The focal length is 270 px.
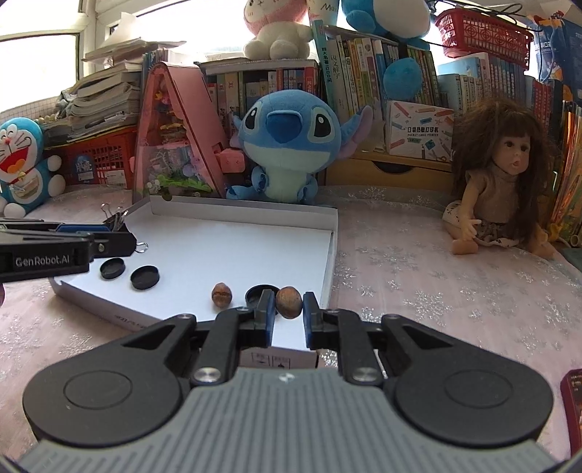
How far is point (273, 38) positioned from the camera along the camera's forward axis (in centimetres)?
43.2

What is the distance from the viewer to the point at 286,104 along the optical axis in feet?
1.08

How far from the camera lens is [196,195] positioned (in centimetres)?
40.5

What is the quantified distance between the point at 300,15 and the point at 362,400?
613 millimetres

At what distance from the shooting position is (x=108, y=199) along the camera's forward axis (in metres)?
0.46

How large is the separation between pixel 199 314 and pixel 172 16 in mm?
776

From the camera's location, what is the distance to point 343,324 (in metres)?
0.09

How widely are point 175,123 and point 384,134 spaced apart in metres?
0.35

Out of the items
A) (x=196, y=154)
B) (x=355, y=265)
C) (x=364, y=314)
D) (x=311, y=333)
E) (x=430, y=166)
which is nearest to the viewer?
(x=311, y=333)

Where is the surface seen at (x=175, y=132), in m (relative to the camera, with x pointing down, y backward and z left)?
(-0.155, -0.380, 0.176)

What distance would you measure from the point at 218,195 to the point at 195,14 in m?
0.56

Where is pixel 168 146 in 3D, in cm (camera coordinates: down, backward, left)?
(-13.6, -39.0, 18.9)

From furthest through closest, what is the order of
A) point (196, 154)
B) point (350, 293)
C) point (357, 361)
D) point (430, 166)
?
point (430, 166) → point (196, 154) → point (350, 293) → point (357, 361)

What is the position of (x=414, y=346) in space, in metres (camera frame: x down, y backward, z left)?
(0.032, -0.065, -0.036)

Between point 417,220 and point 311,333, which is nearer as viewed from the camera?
point 311,333

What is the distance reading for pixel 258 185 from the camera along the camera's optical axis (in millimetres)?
372

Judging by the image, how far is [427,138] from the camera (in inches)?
15.92

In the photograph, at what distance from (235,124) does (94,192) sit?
0.37 m

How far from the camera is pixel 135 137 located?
47.6 cm

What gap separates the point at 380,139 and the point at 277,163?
20.0cm

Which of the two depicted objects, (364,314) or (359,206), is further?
(359,206)

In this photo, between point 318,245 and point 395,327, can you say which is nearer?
point 395,327

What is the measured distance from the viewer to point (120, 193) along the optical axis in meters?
0.49
